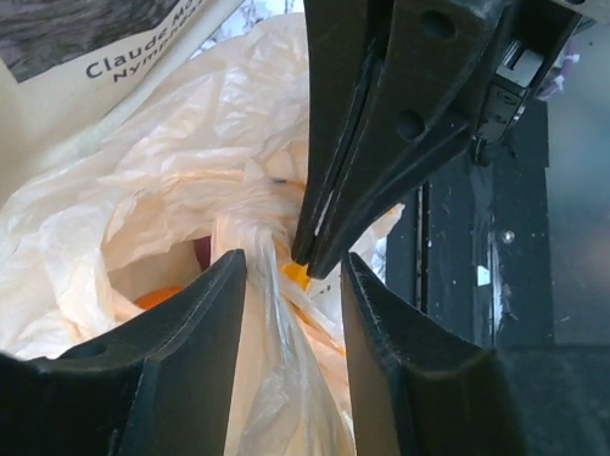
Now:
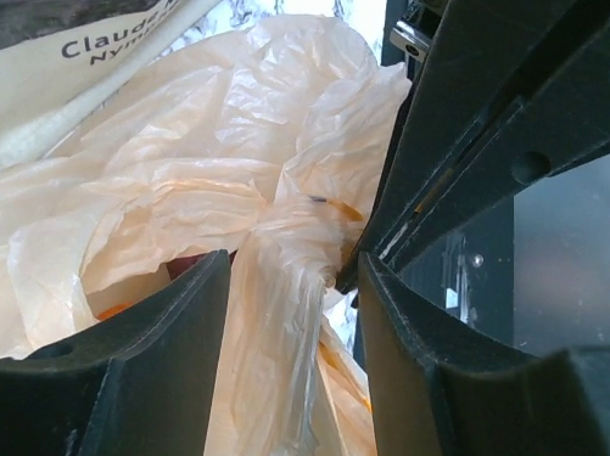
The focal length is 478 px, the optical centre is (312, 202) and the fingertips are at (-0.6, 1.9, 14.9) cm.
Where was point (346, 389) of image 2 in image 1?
[321, 341]
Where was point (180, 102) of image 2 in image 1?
[183, 104]
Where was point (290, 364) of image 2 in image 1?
[262, 307]
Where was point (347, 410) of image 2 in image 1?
[324, 357]
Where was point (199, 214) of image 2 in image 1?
[204, 201]
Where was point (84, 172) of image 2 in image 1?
[105, 170]
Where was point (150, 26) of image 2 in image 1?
[163, 42]
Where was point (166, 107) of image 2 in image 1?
[173, 109]
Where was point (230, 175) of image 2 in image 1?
[229, 163]
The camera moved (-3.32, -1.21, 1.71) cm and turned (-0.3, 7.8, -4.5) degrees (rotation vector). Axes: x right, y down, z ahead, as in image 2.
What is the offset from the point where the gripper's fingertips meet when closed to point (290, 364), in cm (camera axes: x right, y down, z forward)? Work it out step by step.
Match in image 1: (262, 307)
Lens distortion: small
With the camera's turn undone = (262, 307) rotated by (0.3, -7.8, 4.5) degrees = (187, 300)
Parallax in x = 187 - 290 = -103 px
Pixels from centre = 187 - 312 = -125 px
Depth = (focal length * move right - pixels from centre * move ahead) / parallax = (478 * (-3.32) - (-125) * 1.71) / (-103) = (-1586.96 - (-213.75)) / (-103) = -1373.21 / (-103) = 13.3 cm
Right of the camera = (x - centre x) * depth / focal length = (290 - 312) * 13.3 / 478 = -0.6 cm
Down from the camera = (y - centre y) * depth / focal length = (364 - 202) * 13.3 / 478 = 4.5 cm
From the fingertips = (right, down, depth) - fingertips = (-0.6, 4.5, 13.3) - (-0.6, 1.9, 14.9) = (0.0, 2.6, -1.6) cm
Would closing now pinch that exact spot? maybe
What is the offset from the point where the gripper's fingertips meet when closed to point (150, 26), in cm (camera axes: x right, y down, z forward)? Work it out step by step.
Match in image 1: (163, 42)
Lens distortion: small
With the camera's turn undone = (163, 42) rotated by (0.3, -7.8, 4.5) degrees = (102, 16)
Parallax in x = 102 - 150 = -48 px
Pixels from centre = 102 - 312 = -210 px
Depth = (focal length * move right - pixels from centre * move ahead) / parallax = (478 * (-3.32) - (-210) * 1.71) / (-48) = (-1586.96 - (-359.1)) / (-48) = -1227.86 / (-48) = 25.6 cm
Right of the camera: about -8.8 cm
Down from the camera: about -9.6 cm
From the fingertips = (right, down, depth) - fingertips = (-8.8, -9.6, 25.6) - (-0.6, 1.9, 14.9) = (-8.2, -11.5, 10.7) cm
Would closing now pinch that exact spot? no
